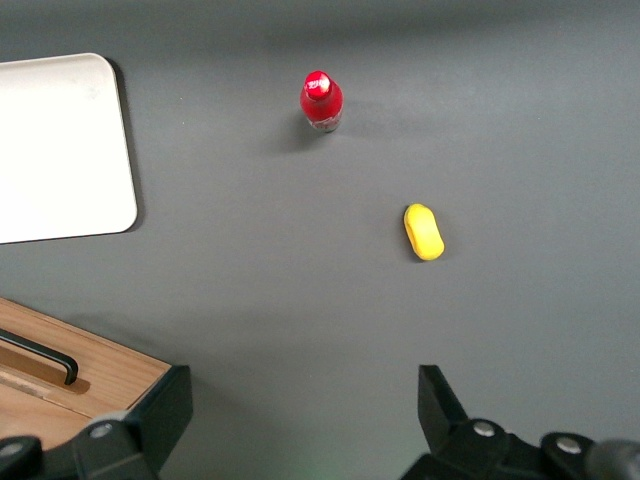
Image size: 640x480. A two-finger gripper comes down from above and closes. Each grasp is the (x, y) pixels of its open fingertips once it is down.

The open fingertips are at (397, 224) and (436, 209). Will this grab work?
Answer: Yes

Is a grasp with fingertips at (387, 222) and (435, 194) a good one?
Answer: No

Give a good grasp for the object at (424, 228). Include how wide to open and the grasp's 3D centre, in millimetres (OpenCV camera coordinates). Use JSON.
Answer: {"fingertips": [[401, 238], [440, 224]], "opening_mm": 60, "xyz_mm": [142, -13, 568]}

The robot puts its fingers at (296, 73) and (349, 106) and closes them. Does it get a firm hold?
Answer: Yes

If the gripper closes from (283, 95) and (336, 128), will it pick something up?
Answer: No

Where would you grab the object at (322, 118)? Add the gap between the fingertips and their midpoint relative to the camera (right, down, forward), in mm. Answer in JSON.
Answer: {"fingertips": [[293, 103], [346, 96]], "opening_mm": 63, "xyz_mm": [-6, -165, 452]}

